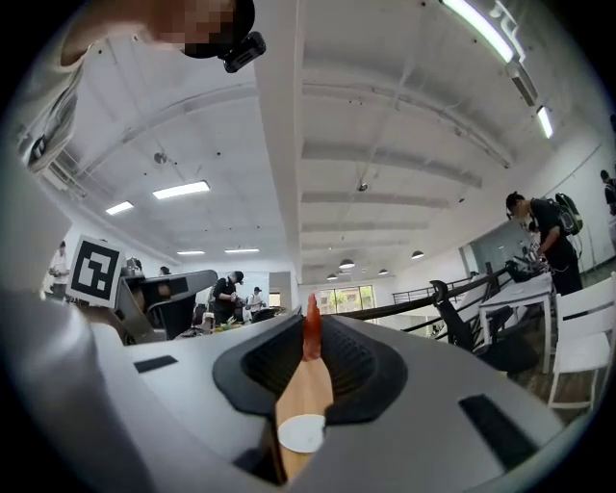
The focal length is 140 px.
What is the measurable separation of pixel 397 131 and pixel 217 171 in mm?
3775

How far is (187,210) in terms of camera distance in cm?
379.8

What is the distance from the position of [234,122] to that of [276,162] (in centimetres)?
182.5

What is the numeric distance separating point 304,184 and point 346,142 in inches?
55.49

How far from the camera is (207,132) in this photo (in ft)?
6.08

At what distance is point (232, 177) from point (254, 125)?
140.6 cm

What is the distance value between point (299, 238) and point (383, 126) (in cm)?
251.0

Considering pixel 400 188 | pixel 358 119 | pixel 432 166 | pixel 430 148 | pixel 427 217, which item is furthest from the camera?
pixel 427 217

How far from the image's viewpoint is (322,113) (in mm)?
1824

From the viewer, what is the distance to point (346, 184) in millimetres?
3469

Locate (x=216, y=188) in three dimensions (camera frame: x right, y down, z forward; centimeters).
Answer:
(-238.2, -143.8, 318.0)

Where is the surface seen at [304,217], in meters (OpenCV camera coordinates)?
(-0.182, -0.914, 4.714)

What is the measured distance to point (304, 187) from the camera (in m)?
3.51

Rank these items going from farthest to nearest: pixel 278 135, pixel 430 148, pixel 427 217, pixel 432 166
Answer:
pixel 427 217
pixel 432 166
pixel 430 148
pixel 278 135

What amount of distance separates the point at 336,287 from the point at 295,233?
6733mm

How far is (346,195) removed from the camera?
12.565ft

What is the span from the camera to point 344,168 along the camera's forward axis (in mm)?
2981

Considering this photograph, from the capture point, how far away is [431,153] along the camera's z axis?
2345 mm

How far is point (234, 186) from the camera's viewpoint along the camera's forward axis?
127.29 inches

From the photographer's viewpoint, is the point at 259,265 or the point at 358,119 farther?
the point at 259,265

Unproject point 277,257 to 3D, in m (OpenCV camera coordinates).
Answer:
(-1.383, 0.537, 6.092)

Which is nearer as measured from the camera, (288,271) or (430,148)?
(430,148)

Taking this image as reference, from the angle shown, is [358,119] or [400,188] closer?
[358,119]
